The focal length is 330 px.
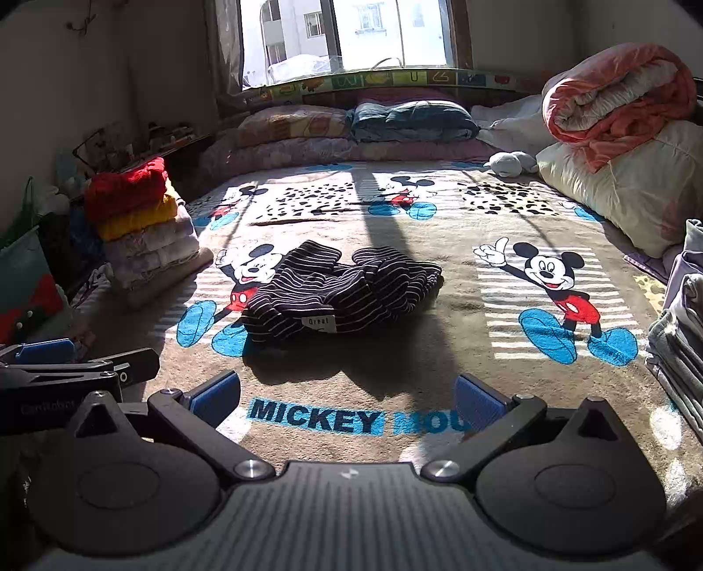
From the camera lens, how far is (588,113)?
0.653 m

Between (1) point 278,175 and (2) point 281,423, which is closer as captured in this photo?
(2) point 281,423

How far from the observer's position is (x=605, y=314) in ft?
1.460

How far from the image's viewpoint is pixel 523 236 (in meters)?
0.676

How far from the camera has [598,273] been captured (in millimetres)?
534

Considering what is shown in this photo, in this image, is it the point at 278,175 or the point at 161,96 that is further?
the point at 161,96

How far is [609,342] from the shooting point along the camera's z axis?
1.291 feet

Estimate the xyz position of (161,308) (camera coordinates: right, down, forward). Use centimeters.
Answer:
(-39.4, 2.5, 61.3)

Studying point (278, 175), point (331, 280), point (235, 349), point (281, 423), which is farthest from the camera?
point (278, 175)

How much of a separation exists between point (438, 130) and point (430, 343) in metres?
1.164

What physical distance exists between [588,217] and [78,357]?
1312 mm

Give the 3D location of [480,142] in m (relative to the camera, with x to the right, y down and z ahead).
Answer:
(0.582, -0.670, 1.231)

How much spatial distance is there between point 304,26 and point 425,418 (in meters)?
2.102

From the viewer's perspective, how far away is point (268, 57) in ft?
5.135

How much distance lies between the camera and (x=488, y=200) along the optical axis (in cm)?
85.3

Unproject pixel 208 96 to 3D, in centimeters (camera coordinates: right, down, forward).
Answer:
(-88.3, -126.8, 165.2)

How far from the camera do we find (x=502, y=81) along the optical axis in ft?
4.503

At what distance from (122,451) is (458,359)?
0.433 metres

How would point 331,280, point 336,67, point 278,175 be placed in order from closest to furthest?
point 331,280, point 278,175, point 336,67

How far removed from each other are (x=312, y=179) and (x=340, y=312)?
0.892m

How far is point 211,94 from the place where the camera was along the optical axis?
5.385ft

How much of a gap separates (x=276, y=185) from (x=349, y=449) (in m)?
1.105

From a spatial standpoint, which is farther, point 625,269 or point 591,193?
point 591,193
